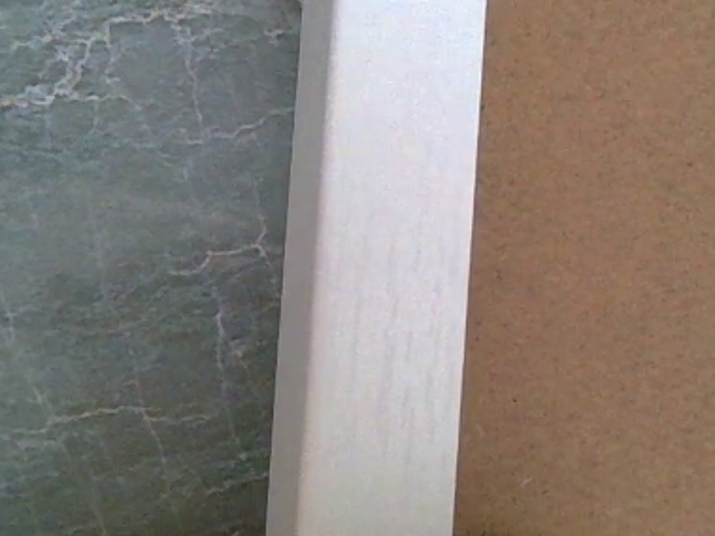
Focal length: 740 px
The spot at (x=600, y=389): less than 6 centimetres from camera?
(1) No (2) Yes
1
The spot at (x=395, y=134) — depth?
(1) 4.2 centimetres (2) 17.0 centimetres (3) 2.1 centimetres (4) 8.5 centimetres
4
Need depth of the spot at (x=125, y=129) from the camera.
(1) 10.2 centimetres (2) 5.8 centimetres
1
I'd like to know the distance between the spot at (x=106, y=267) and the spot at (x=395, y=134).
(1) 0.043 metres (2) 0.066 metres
1
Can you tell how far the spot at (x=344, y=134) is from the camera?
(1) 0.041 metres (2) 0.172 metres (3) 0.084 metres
3
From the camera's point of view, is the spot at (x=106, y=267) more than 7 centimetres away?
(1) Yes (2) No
1
